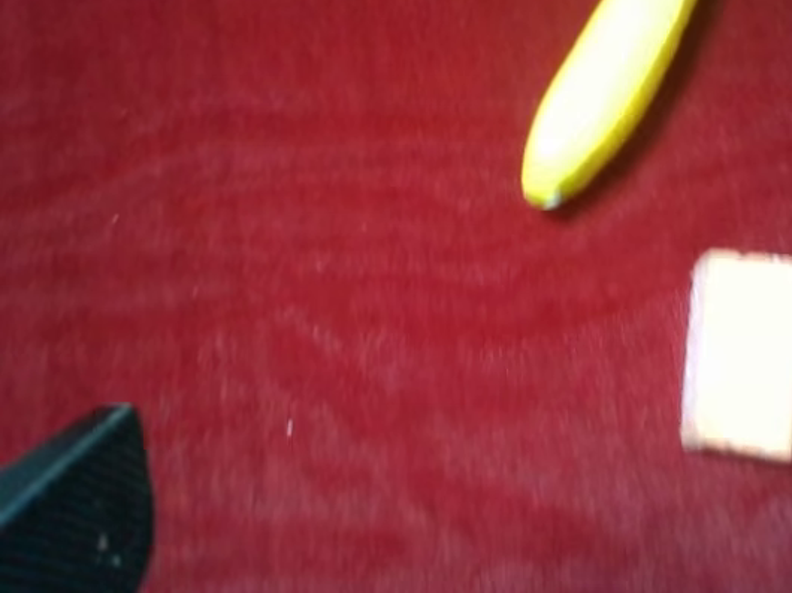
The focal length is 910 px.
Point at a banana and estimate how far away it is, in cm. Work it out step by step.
Pixel: (605, 84)
Edge pixels: (588, 24), (672, 59)
Apparent size = √((672 − 588)² + (59 − 24)²) = 91 px
Actual size ≈ 3.2 cm
Distance from the camera = focal length × actual size / apparent size = 910 × 3.2 / 91 = 32.0 cm
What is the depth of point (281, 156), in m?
0.344
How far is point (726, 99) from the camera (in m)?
0.340
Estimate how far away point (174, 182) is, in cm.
34.3
